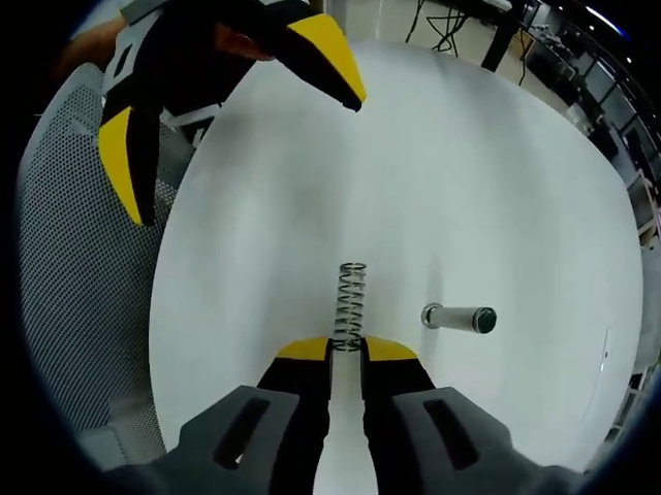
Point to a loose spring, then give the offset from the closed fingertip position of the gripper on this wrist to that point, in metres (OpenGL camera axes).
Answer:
[351, 297], offset (0.003, 0.032, 0.004)

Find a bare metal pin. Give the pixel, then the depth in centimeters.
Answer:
(460, 319), 8.5 centimeters

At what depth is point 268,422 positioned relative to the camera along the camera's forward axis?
0.043 meters

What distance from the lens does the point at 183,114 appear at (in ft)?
1.433

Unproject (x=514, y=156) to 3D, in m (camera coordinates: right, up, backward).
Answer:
(0.191, 0.096, -0.166)

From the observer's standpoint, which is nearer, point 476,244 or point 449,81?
point 476,244

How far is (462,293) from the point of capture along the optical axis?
0.420 ft

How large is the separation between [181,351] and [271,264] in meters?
0.097

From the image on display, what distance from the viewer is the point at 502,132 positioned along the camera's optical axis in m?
0.175

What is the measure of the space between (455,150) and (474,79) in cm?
19.3

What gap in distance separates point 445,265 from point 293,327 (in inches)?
4.10

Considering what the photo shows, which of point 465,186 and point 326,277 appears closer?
point 326,277

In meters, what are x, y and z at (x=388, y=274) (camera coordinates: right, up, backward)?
(0.031, -0.018, -0.131)

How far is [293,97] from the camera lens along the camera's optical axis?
17.6 centimetres

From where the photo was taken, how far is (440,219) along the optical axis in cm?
14.2

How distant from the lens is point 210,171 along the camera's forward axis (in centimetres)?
15.2

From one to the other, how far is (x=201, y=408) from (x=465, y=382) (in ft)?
0.616

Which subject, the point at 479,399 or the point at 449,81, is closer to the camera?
the point at 479,399

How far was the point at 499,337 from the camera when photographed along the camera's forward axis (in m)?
0.118
